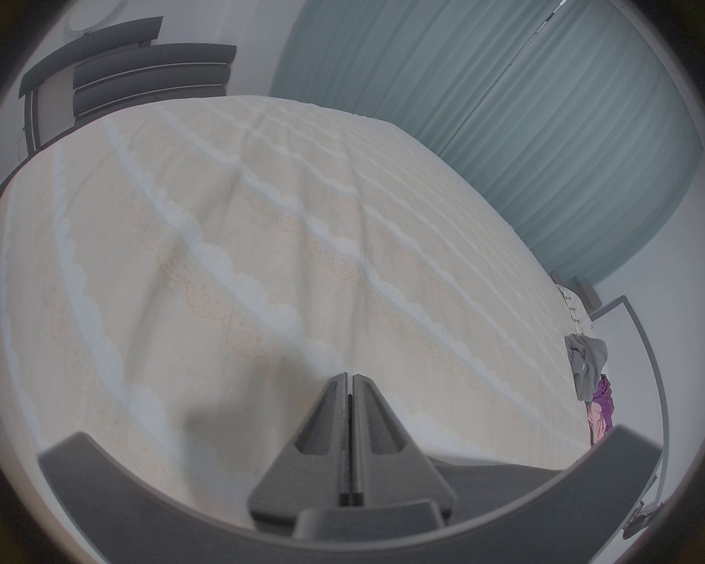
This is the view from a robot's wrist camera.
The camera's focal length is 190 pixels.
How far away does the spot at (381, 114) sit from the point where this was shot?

About 111.9 cm.

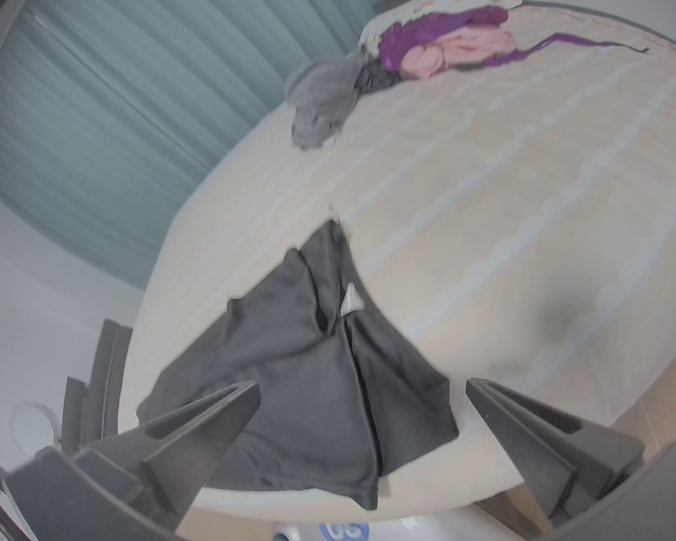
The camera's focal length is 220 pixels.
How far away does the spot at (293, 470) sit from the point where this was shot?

About 14.5 cm.

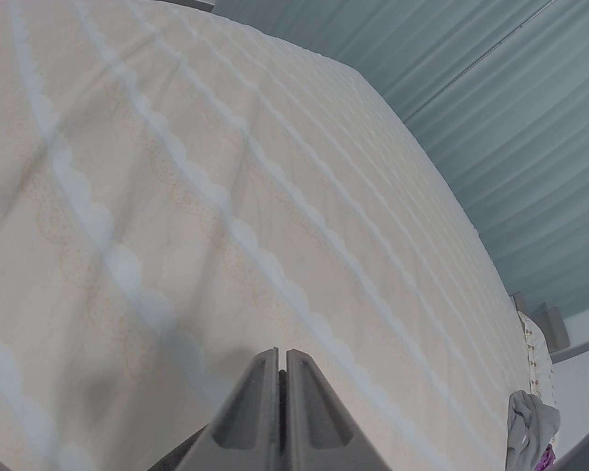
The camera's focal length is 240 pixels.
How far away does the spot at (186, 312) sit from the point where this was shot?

About 11.7 cm.

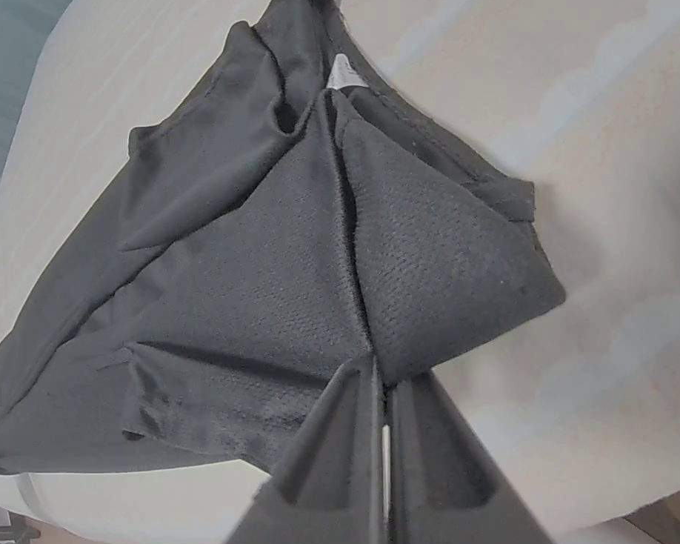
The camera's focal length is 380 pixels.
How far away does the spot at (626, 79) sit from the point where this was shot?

About 9.8 cm.

